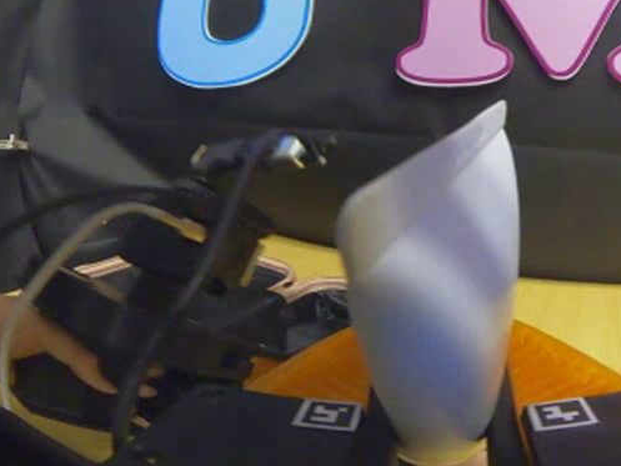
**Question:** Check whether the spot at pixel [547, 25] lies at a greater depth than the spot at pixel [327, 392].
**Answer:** Yes

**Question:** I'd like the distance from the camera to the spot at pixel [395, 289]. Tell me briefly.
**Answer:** Roughly 6.2 cm.

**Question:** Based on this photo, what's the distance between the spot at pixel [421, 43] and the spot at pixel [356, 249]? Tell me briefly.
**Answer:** Straight line: 37.7 cm.

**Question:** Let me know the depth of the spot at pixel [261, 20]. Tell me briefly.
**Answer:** That's 44.3 cm.

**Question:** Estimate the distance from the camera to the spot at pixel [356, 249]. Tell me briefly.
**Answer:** I'd estimate 6.3 cm.

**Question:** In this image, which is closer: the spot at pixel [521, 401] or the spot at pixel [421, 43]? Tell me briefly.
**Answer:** the spot at pixel [521, 401]

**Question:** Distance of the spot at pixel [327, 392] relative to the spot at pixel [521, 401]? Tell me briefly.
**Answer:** 4.8 cm or so.

